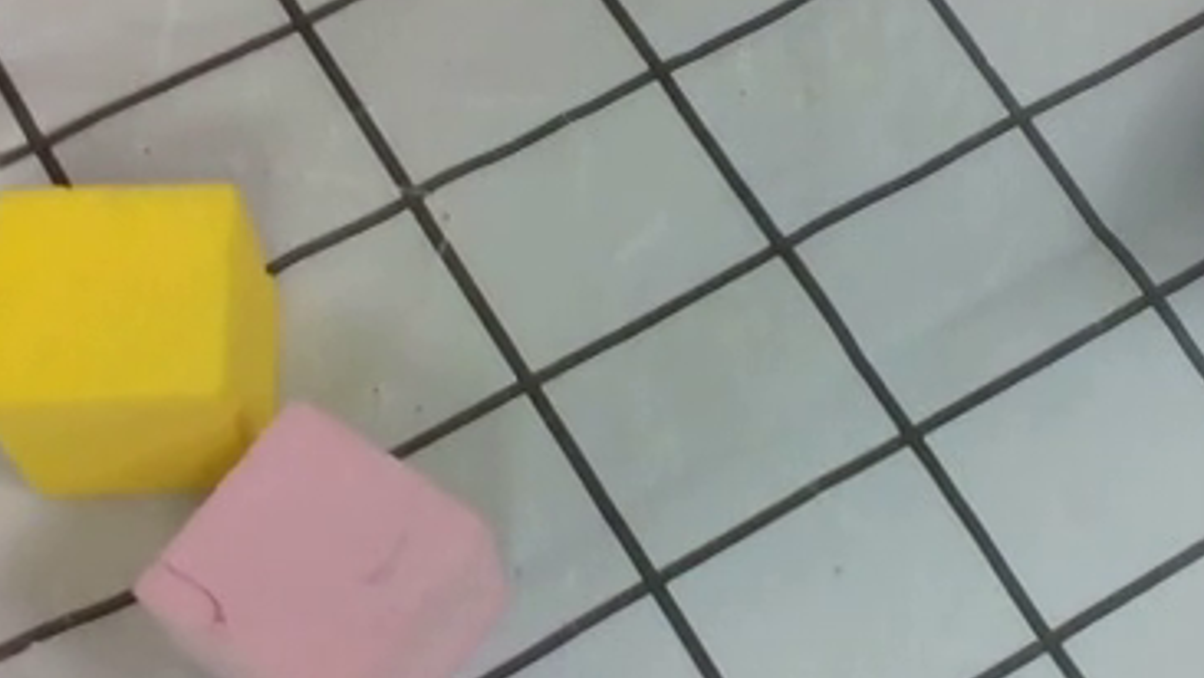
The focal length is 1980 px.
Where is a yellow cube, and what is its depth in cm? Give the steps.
Pixel: (126, 373)
Edge pixels: (125, 189), (125, 492)
Span in pixels = 492 - 189 = 303 px
Real span ~ 4.7 cm
Depth = focal length * real span / span in pixels = 1980 * 4.7 / 303 = 30.7 cm
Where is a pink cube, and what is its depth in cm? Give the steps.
Pixel: (337, 587)
Edge pixels: (214, 490), (448, 677)
Span in pixels = sqrt((448 - 214)**2 + (677 - 490)**2) = 300 px
Real span ~ 4.4 cm
Depth = focal length * real span / span in pixels = 1980 * 4.4 / 300 = 29.0 cm
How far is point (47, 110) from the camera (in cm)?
33.5
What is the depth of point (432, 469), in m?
0.316
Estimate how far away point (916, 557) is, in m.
0.313
